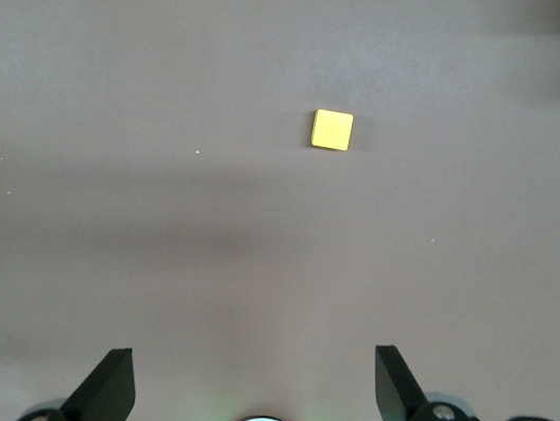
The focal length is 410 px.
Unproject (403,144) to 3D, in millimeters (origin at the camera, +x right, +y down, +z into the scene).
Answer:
(182, -98, 605)

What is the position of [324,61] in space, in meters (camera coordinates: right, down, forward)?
(0.064, -0.214, 0.584)

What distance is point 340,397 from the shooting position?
710 millimetres

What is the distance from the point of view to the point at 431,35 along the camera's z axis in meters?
0.57

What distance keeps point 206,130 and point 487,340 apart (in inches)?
22.18

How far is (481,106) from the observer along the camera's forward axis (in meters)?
0.59

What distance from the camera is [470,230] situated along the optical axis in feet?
2.07

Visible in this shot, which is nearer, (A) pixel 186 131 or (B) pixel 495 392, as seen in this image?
(A) pixel 186 131

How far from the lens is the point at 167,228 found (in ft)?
2.14

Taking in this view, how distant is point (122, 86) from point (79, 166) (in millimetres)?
143

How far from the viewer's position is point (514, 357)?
0.68 metres

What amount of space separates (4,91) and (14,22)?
101 millimetres

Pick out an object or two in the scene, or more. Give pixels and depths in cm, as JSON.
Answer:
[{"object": "block", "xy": [333, 131], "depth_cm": 56.4}]

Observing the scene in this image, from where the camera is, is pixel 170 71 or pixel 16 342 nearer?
pixel 170 71

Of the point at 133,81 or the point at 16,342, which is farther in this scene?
the point at 16,342

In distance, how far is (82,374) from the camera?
72.6 centimetres

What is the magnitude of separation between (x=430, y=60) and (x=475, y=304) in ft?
1.27

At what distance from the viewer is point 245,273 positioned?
665 mm
